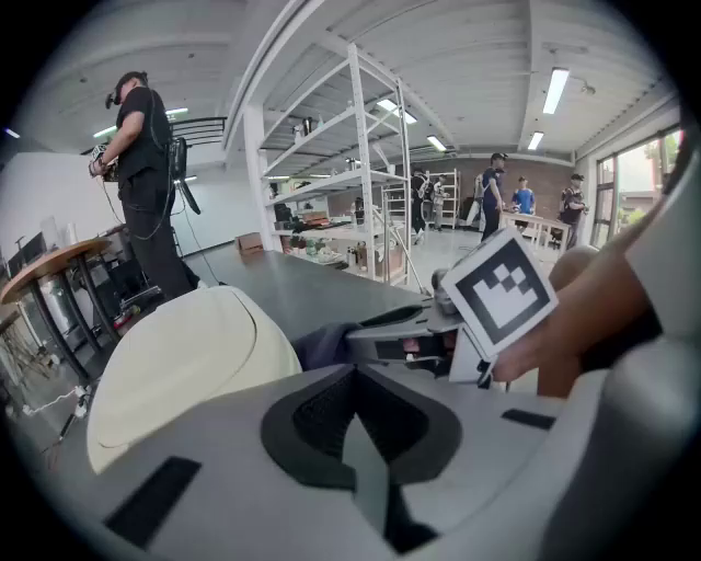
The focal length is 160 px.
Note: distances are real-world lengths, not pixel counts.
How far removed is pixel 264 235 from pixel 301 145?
1547 mm

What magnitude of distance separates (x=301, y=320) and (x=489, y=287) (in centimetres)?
83.0

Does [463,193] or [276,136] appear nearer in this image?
[276,136]

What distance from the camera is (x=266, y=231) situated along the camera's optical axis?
7.548ft

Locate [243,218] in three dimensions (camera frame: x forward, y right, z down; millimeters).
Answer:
(4713, -3607, -2105)

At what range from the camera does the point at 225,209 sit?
13.783ft

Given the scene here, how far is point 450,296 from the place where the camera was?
0.101 metres

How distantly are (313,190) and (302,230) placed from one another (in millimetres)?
460

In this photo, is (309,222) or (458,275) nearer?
(458,275)

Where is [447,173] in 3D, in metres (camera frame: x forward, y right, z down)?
(4.430, 3.125, -3.572)

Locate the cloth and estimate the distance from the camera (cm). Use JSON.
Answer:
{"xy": [323, 343], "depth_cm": 17.5}

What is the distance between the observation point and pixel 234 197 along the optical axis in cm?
430.1

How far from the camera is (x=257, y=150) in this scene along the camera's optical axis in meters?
1.809

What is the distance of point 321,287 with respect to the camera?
3.739ft

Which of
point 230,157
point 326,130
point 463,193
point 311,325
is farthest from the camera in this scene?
point 463,193

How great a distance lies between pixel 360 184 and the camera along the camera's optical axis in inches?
62.17

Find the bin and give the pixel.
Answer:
[176, 363]

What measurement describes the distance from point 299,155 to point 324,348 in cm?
199.0

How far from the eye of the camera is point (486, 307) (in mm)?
91
